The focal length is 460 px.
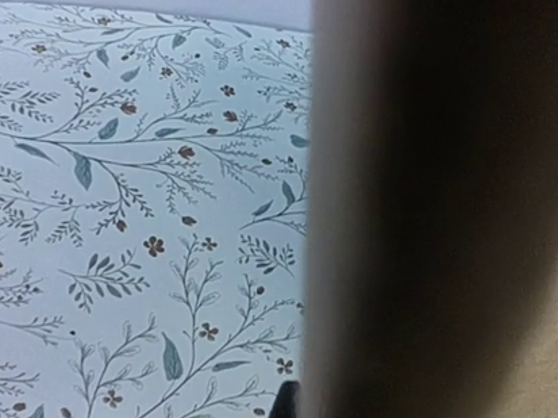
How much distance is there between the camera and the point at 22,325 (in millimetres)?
279

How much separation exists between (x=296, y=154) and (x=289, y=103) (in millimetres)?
78

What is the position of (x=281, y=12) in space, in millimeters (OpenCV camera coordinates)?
(1, -267, 591)

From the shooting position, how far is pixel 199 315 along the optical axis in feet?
1.103

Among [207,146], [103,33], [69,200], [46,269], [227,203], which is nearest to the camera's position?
[46,269]

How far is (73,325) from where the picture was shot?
295 mm

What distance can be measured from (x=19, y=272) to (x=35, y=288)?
0.69 inches

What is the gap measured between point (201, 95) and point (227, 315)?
0.241 metres

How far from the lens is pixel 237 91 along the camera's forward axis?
1.625ft

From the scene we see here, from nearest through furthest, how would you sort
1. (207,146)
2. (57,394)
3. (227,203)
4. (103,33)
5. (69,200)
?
(57,394) < (69,200) < (227,203) < (207,146) < (103,33)

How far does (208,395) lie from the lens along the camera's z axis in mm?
303

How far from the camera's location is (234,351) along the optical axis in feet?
1.082

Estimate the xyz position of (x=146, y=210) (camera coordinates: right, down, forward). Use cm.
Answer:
(-10.9, 0.2, 37.0)

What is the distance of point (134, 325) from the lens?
0.312m

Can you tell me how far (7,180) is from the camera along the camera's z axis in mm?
332

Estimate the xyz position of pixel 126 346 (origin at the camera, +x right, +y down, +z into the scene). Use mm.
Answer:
(-106, 97, 301)

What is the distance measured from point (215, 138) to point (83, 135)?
12.9cm

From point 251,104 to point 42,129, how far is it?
0.732 ft

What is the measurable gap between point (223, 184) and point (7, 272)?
0.665 ft

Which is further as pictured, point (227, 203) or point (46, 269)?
point (227, 203)

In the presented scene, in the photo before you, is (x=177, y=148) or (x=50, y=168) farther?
(x=177, y=148)

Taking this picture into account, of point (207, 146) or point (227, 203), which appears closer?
point (227, 203)

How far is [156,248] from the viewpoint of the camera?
35.5 centimetres
